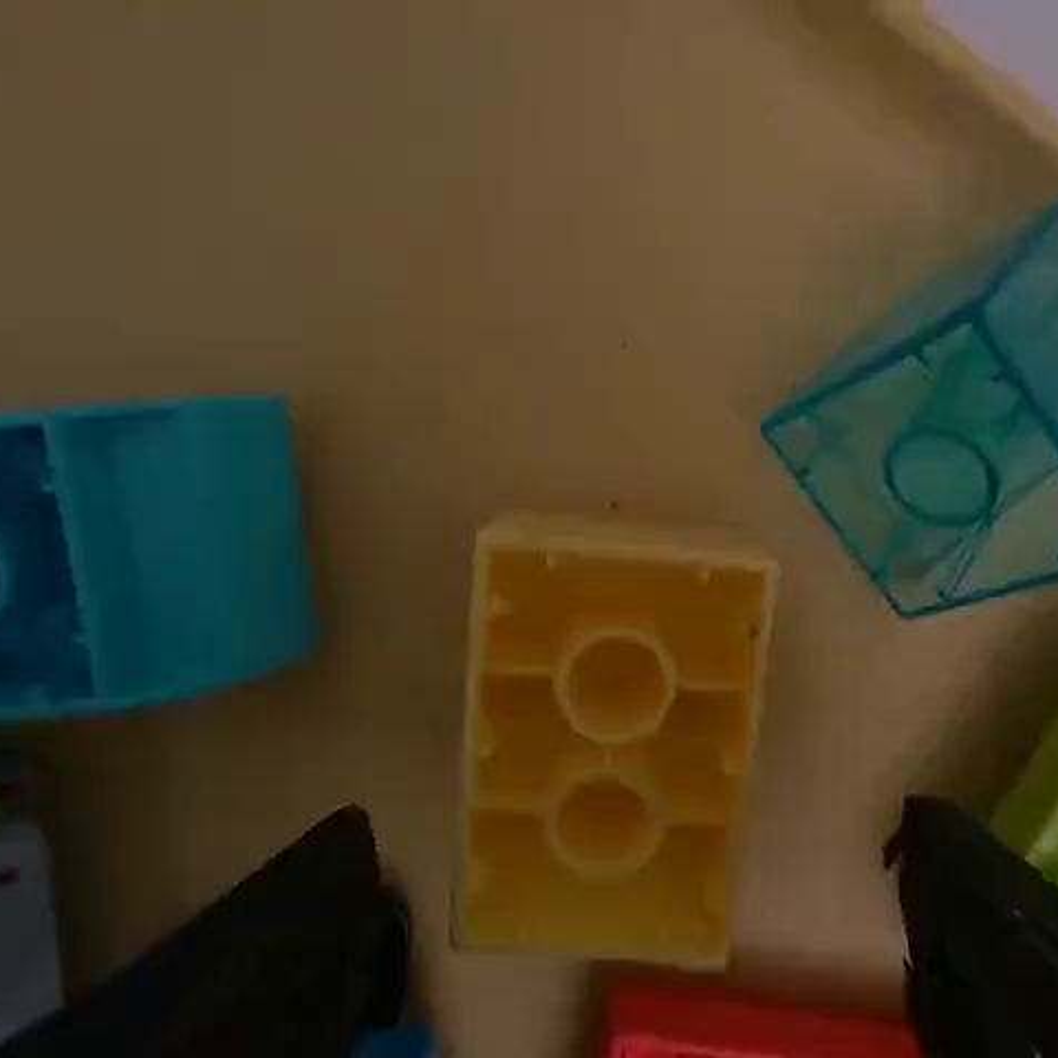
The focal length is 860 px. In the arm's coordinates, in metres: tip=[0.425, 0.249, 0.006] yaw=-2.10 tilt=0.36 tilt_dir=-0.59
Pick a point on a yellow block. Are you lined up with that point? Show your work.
Yellow block: pixel (602, 904)
Where the gripper would land: (642, 841)
Offset right in the image ≈ -0.005 m
Offset up in the image ≈ -0.007 m
Image right, in the arm's axes = (cos(yaw), sin(yaw)) = (cos(-2.10), sin(-2.10)) = (-0.505, -0.863)
Image up, in the arm's axes = (-sin(yaw), cos(yaw)) = (0.863, -0.505)
Move = offset right * image right + offset up * image up = -0.005 * (-0.505, -0.863) + (-0.007) * (0.863, -0.505) = (-0.004, 0.008) m
Target = tip + move = (0.425, 0.249) + (-0.004, 0.008) = (0.421, 0.257) m
Distance to move = sqrt((-0.004)^2 + 0.008^2) = 0.009 m
Lined up (within 0.02 m)? 0.009 < 0.02, so yes
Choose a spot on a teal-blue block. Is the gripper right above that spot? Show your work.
Teal-blue block: pixel (190, 552)
Where the gripper would land: (642, 841)
Offset right in the image ≈ -0.050 m
Offset up in the image ≈ 0.033 m
Image right, in the arm's axes = (cos(yaw), sin(yaw)) = (cos(-2.10), sin(-2.10)) = (-0.505, -0.863)
Image up, in the arm's axes = (-sin(yaw), cos(yaw)) = (0.863, -0.505)
Move = offset right * image right + offset up * image up = -0.050 * (-0.505, -0.863) + 0.033 * (0.863, -0.505) = (0.054, 0.026) m
Target = tip + move = (0.425, 0.249) + (0.054, 0.026) = (0.479, 0.275) m
Distance to move = sqrt(0.054^2 + 0.026^2) = 0.060 m
Lined up (within 0.02 m)? 0.060 >= 0.02, so no
